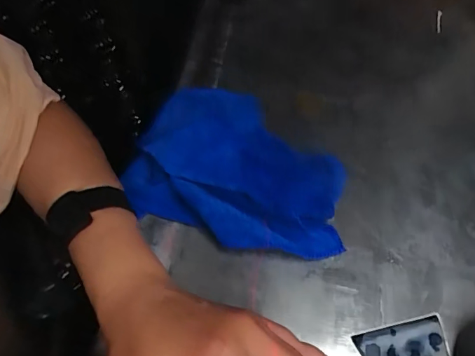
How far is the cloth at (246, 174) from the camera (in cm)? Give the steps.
Endpoints: (126, 171), (345, 249)
Real size ≈ 23.0 cm
Size in the image = √((345 − 126)² + (249 − 171)²) = 232 px
Focal length ≈ 430 px
Distance = focal length × real size ÷ size in the image = 430 × 23.0 ÷ 232 = 42.6 cm
